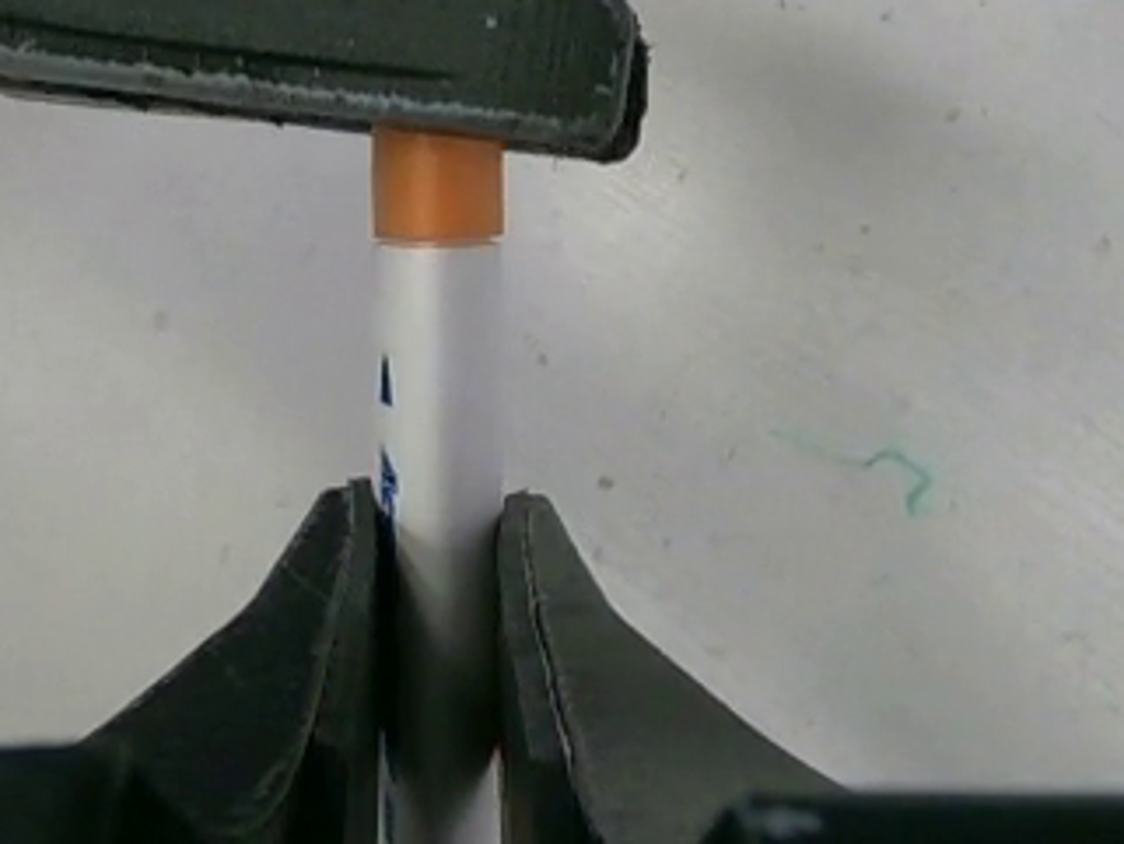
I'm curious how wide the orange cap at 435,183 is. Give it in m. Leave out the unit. 0.012
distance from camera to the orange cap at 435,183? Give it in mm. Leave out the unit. 125
